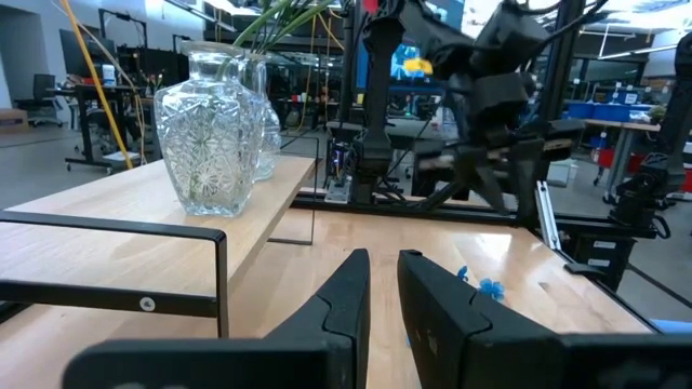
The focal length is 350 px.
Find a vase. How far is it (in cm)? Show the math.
Position in the image: (208, 109)
Edge pixels: (208, 42), (208, 214)
Size in the image = 214 - 42 = 172 px
Actual size: about 12.9 cm
Distance = focal length * actual size / size in the image = 350 * 12.9 / 172 = 26.2 cm
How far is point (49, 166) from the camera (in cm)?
361.7
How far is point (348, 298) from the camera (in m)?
0.072
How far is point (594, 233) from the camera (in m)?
0.747
